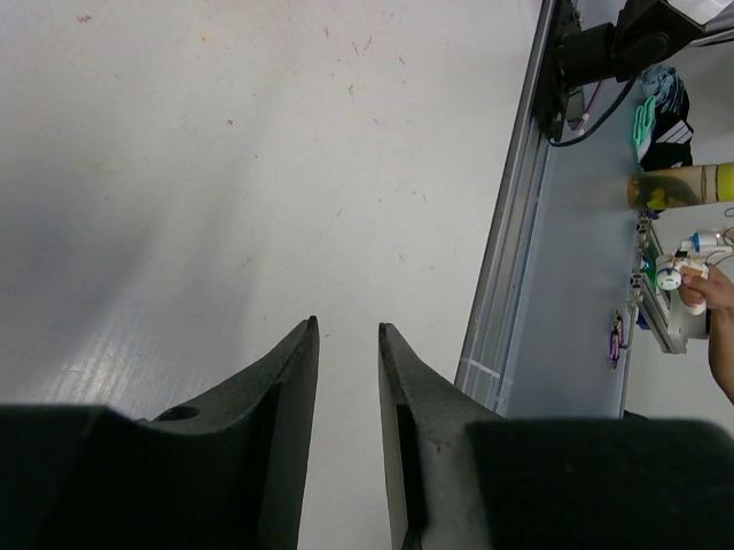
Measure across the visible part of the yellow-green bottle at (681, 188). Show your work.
Actual size ≈ 6.7 cm
Opposite edges: (679, 169), (683, 205)
Apparent size = √((683 − 679)² + (205 − 169)²) = 36 px
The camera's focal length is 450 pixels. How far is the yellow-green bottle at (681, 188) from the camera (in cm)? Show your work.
Distance from the camera = focal length × actual size ÷ apparent size = 450 × 6.7 ÷ 36 = 83.8 cm
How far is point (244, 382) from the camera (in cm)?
9.2
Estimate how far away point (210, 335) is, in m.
0.238
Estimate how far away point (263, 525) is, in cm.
7.5
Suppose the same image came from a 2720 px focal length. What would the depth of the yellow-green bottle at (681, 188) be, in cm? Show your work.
Distance from the camera = focal length × actual size ÷ apparent size = 2720 × 6.7 ÷ 36 = 506.2 cm
